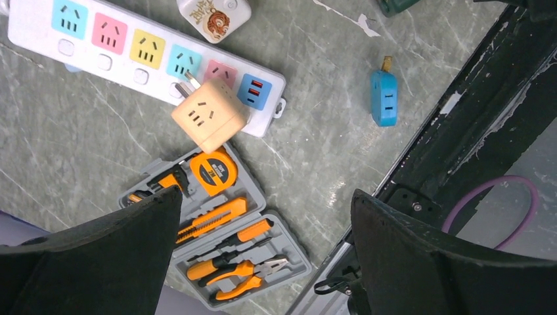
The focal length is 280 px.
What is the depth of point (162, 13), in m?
0.341
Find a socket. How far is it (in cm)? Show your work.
Pixel: (72, 19)
Edges: (52, 15), (86, 22)
Size in pixels = √((86 − 52)² + (22 − 15)²) = 35 px
True size ≈ 3.5 cm
Depth = focal length × true size / size in pixels = 280 × 3.5 / 35 = 28.0 cm
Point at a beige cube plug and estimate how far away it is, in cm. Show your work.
Pixel: (209, 116)
Edges: (192, 93), (231, 136)
Size in pixels = √((231 − 192)² + (136 − 93)²) = 58 px
True size ≈ 5.6 cm
Depth = focal length × true size / size in pixels = 280 × 5.6 / 58 = 27.0 cm
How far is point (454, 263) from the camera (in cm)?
6.2
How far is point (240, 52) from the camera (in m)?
0.348
